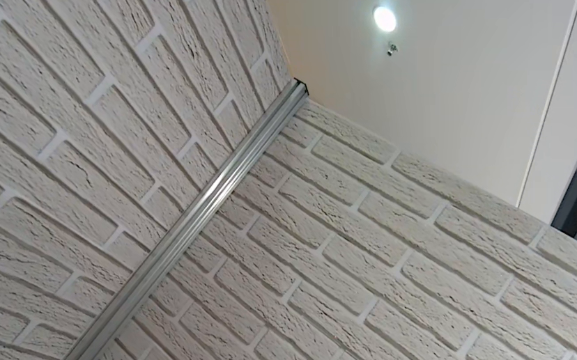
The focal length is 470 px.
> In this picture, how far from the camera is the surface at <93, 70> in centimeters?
Somewhere near 63.5 centimetres.
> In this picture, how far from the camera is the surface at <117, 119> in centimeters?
Somewhere near 68.5 centimetres.
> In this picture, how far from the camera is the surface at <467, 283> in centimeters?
Somewhere near 65.5 centimetres.
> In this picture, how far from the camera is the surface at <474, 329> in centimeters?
Somewhere near 61.9 centimetres.
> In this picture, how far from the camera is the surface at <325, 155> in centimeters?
Somewhere near 84.7 centimetres.
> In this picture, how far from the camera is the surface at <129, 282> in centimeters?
Somewhere near 81.0 centimetres.
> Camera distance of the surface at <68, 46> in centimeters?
About 60.3 centimetres.
